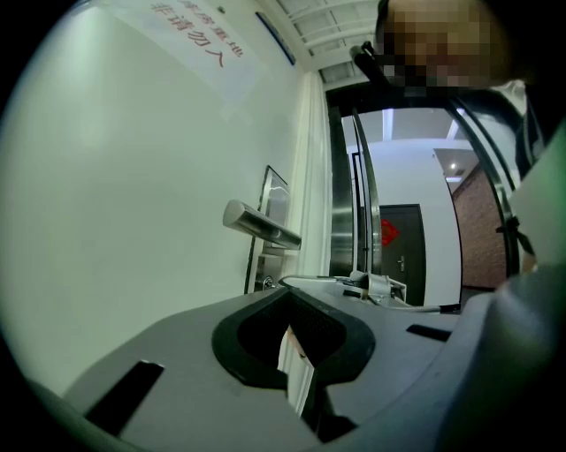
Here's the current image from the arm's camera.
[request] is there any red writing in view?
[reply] yes, there's red chinese writing near the top of the pale door.
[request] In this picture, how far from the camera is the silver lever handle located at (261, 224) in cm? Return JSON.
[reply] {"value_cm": 11}
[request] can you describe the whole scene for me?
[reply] a grey and black gripper fills the bottom of the view, close to a pale door with a metal handle and red chinese writing near the top. to the right, a dark-framed opening leads to a white wall, a dark door with a red decoration and a brownish-red wall. a person's pixelated face is in the top right corner.
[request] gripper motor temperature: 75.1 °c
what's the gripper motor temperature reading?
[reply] it's reading 75.1 °c.
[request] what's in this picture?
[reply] it's a fisheye view from a gripper camera facing a pale door with a silver handle, with a doorway and a hall beside it.
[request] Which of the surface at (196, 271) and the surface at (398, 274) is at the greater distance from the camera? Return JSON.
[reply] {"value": "surface at (398, 274)"}
